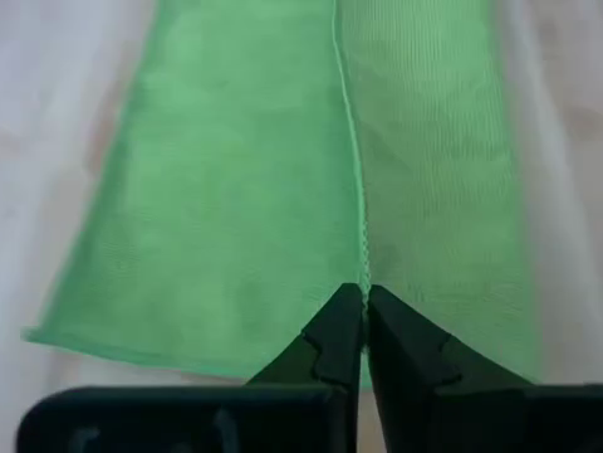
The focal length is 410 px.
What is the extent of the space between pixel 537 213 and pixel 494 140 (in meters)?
0.042

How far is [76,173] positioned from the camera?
209 millimetres

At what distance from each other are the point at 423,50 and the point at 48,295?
8.85 inches

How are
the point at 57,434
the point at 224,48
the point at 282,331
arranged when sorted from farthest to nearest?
the point at 224,48 → the point at 282,331 → the point at 57,434

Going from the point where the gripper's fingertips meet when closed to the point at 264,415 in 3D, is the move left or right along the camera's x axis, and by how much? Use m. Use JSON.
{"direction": "left", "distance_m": 0.020}

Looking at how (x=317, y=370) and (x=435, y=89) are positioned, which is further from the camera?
(x=435, y=89)

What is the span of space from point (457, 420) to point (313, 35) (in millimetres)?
229

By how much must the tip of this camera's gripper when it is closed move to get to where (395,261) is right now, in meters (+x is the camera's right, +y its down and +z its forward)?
(0.025, -0.005, 0.069)

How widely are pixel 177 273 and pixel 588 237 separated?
0.609 ft

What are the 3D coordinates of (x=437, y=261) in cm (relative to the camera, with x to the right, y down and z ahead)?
(6.0, 1.5, 17.6)

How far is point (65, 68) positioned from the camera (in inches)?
9.40

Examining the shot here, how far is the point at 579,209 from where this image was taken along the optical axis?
18.1cm

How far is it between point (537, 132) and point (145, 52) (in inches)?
8.65

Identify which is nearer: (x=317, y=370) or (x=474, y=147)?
(x=317, y=370)

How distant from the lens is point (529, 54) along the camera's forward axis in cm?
22.0

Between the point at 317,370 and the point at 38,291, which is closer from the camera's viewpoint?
the point at 317,370

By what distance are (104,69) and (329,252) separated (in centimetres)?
16.8

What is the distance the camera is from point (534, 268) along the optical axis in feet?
0.564

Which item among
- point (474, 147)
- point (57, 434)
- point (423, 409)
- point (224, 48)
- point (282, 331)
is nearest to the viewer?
point (57, 434)

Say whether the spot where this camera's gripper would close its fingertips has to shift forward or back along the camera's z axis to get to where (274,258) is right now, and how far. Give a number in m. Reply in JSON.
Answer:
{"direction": "forward", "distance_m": 0.074}

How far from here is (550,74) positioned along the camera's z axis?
213 mm

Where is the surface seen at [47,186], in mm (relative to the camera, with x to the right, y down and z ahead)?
(-125, -19, 207)

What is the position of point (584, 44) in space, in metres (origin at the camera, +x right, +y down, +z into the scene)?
(0.160, -0.103, 0.220)

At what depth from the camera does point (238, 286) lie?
0.588ft

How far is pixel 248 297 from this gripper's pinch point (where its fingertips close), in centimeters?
8.0

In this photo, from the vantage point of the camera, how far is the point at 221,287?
0.589ft

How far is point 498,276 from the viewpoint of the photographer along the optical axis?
0.172 metres
